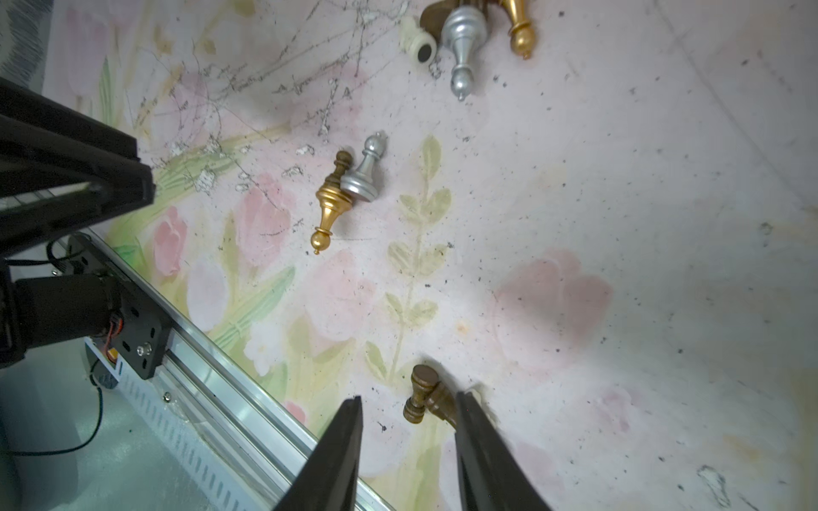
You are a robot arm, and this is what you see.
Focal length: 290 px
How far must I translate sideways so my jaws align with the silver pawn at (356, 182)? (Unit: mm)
left 32 millimetres
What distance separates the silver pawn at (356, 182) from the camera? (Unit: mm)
179 millimetres
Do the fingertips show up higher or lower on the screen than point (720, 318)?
lower
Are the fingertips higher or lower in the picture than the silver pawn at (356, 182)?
lower
